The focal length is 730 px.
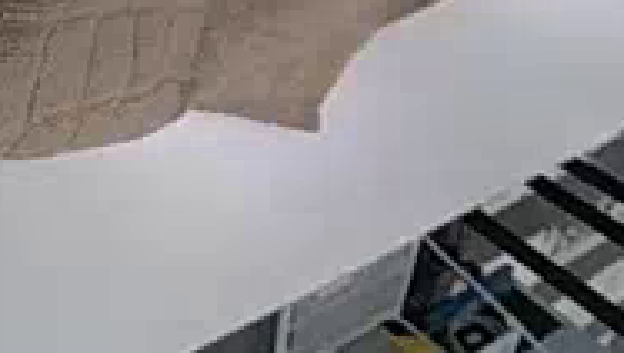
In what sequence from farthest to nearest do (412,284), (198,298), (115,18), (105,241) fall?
1. (412,284)
2. (198,298)
3. (105,241)
4. (115,18)

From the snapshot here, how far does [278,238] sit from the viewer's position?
525 mm

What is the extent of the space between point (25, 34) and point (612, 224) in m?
2.470

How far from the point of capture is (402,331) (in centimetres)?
268.5

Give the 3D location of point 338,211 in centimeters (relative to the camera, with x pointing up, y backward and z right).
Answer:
(-2.6, -55.9, 1.7)

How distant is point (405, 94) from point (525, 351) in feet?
7.922

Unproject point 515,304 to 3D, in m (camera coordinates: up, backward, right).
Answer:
(-0.484, -2.964, 0.753)

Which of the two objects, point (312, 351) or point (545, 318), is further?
point (545, 318)

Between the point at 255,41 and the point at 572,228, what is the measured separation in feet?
11.649

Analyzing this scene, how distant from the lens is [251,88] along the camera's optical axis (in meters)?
0.396

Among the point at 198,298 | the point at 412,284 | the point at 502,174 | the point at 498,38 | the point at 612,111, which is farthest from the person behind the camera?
the point at 412,284

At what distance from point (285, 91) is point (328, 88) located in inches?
1.53

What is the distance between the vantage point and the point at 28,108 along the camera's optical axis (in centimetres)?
27.0

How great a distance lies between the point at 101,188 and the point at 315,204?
189mm

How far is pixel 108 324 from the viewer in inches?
17.77

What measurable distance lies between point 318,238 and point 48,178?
0.252m

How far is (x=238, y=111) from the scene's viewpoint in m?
0.406

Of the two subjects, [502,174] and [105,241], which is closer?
[105,241]

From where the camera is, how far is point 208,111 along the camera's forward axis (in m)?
0.398

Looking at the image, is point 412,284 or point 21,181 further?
point 412,284

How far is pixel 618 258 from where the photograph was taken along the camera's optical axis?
4.473m

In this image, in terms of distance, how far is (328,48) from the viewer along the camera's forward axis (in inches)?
16.41

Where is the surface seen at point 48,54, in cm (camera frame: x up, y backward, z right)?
(4.7, -26.4, -10.1)
